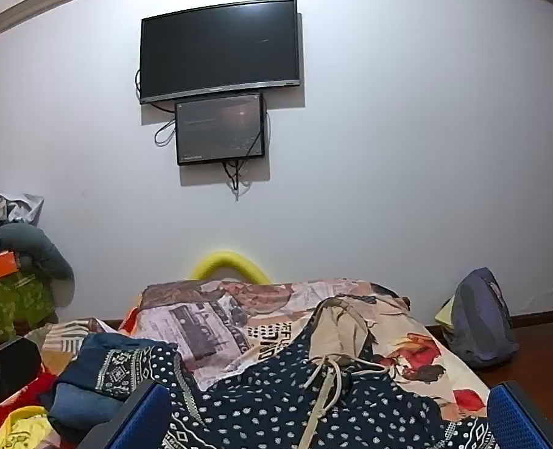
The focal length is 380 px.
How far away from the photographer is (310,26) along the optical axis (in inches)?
62.36

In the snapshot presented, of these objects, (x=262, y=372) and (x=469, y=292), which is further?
(x=469, y=292)

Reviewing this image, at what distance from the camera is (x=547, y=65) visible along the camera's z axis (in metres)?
1.545

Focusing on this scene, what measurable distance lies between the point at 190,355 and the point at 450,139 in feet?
4.951

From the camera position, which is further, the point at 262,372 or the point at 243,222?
the point at 243,222

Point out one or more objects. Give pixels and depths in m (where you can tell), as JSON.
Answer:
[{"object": "backpack", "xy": [481, 319], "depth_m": 1.475}, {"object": "folded navy cloth", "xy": [106, 383], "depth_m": 0.546}, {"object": "yellow cloth", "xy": [15, 438]}, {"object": "large navy hooded garment", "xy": [313, 444], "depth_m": 0.462}]

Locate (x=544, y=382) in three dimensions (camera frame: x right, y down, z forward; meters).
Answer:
(1.153, 0.655, 1.205)

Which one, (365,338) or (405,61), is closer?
(365,338)

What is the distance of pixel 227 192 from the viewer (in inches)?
67.60

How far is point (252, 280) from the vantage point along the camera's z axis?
5.693 feet

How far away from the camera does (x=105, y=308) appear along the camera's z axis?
5.979ft

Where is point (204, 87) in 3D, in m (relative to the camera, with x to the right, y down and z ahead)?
(-0.327, -0.613, 1.580)

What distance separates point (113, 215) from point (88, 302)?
1.645 feet

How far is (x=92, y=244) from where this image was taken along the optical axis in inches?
70.02

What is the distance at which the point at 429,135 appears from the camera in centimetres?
163.9

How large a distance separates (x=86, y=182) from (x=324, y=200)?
1.198m

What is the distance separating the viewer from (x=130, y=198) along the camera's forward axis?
174.0 cm

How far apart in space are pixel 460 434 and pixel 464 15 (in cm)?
191.2
